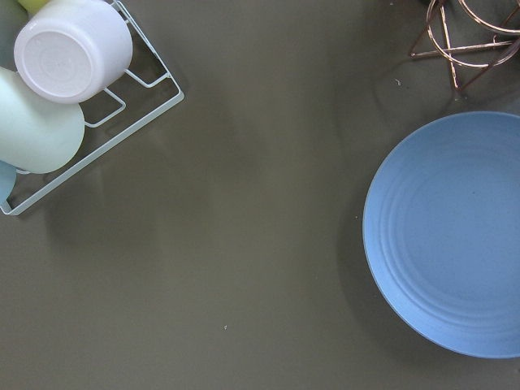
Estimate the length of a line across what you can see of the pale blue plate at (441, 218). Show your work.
Actual span: about 21.3 cm
Edges: (441, 119), (441, 345)
Apparent span = 345 - 119 = 226 px
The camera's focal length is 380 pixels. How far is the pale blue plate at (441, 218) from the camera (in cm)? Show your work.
Distance = focal length * actual span / apparent span = 380 * 21.3 / 226 = 35.8 cm
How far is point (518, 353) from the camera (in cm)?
33.7
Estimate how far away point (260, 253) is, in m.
0.388
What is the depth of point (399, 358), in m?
0.369
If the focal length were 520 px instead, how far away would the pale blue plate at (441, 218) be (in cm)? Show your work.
Distance = focal length * actual span / apparent span = 520 * 21.3 / 226 = 49.0 cm
